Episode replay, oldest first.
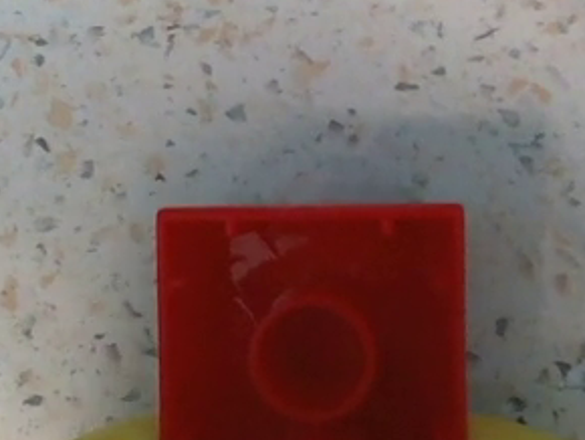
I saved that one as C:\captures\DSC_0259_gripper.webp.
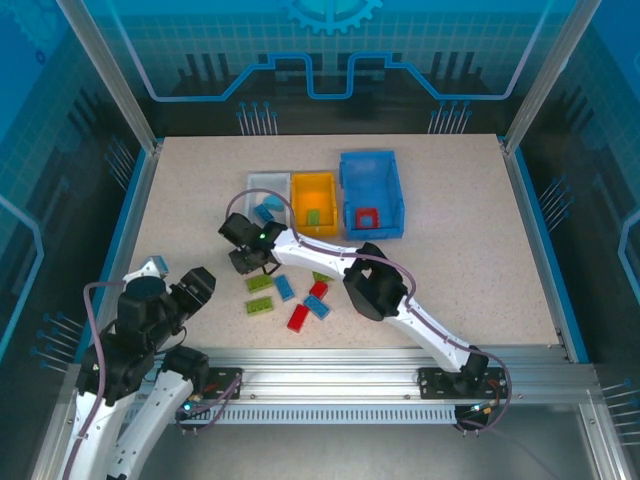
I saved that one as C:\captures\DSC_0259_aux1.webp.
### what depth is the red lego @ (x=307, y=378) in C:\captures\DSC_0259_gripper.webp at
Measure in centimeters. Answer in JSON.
{"value_cm": 8}

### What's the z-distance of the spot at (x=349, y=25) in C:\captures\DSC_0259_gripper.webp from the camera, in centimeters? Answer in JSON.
{"value_cm": 10}

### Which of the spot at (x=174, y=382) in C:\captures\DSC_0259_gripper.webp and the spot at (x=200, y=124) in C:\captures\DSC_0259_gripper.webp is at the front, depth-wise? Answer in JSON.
{"value": "spot at (x=174, y=382) in C:\\captures\\DSC_0259_gripper.webp"}

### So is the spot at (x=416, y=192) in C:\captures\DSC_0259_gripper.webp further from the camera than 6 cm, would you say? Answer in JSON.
{"value": true}

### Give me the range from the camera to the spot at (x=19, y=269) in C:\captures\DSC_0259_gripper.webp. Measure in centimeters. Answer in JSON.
{"value_cm": 11}

